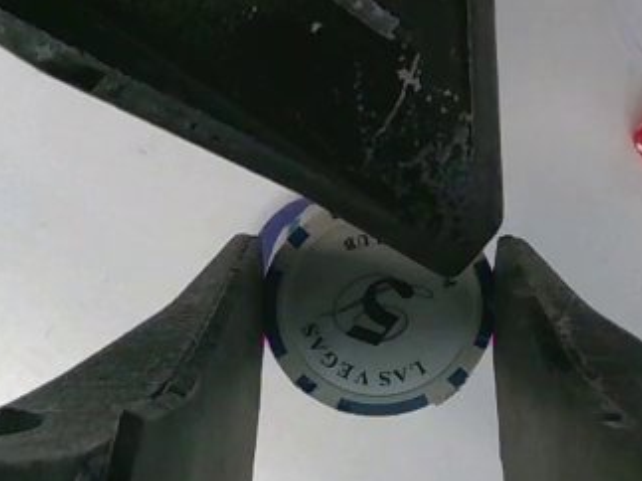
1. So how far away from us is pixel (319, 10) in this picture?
about 0.097 m
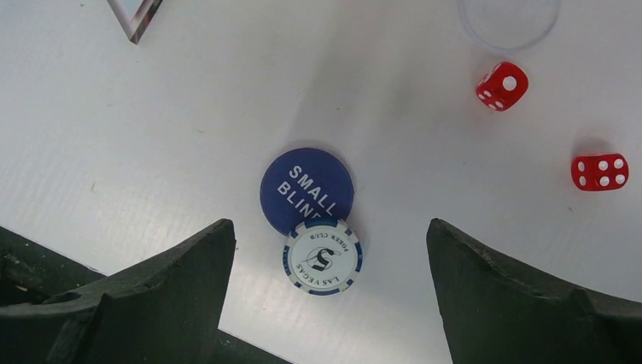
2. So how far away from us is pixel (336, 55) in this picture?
about 0.186 m
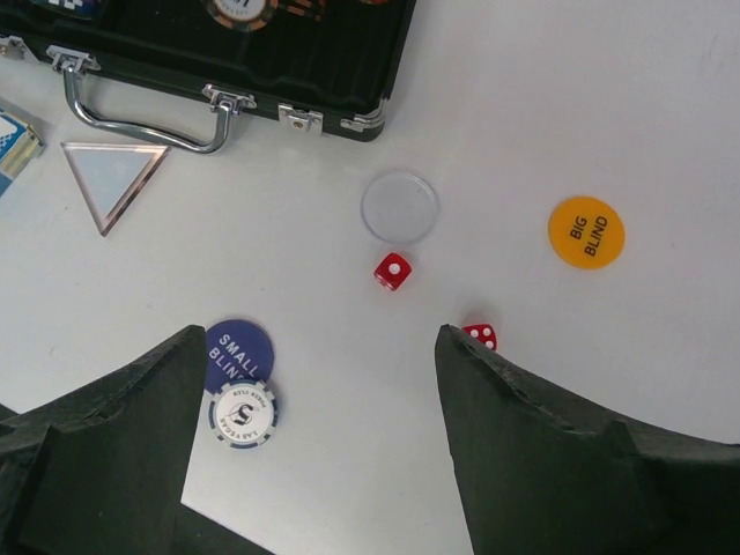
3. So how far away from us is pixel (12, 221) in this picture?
about 0.300 m
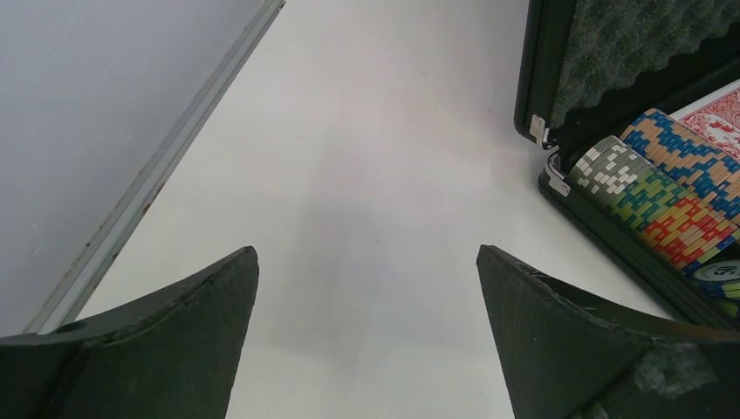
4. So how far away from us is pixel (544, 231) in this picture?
about 0.256 m
